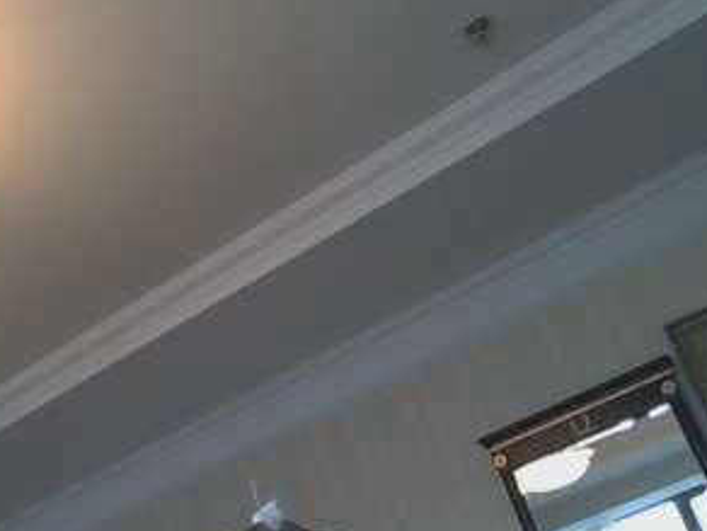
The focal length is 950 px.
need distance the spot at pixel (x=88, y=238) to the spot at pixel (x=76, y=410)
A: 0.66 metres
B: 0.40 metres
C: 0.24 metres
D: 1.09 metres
D

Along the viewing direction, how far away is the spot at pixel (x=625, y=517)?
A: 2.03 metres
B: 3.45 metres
B

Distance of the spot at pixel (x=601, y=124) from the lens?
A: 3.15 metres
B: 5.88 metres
A

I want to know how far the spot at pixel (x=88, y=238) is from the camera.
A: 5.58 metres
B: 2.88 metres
B

